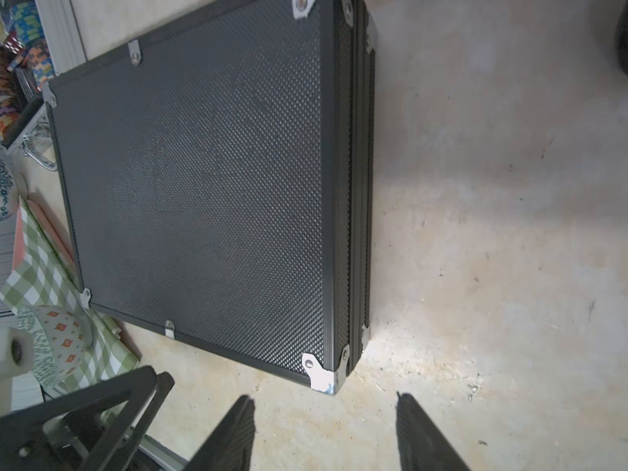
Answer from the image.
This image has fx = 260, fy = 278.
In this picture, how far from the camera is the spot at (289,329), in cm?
Measured from the camera, the spot at (289,329) is 15.4cm away.
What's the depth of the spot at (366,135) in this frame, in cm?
From where the picture was taken, the spot at (366,135) is about 15.6cm away.
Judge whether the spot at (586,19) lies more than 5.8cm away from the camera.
Yes
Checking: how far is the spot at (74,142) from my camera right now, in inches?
The camera is separated from the spot at (74,142) by 9.4in.
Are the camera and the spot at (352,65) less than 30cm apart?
Yes
